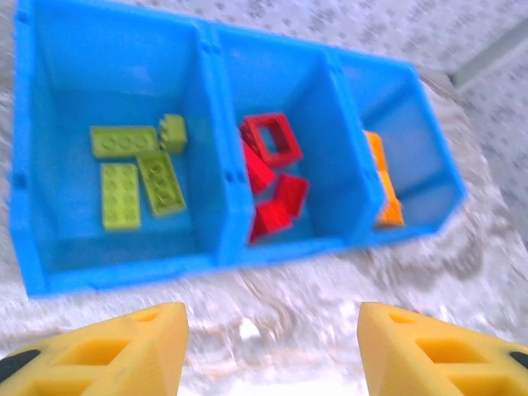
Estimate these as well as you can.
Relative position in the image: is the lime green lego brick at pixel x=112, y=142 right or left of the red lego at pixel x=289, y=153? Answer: left
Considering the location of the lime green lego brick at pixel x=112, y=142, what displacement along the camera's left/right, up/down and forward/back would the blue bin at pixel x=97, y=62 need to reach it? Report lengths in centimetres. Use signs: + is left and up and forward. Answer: (-0.9, -7.8, 1.4)
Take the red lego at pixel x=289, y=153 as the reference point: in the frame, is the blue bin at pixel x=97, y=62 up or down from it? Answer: up
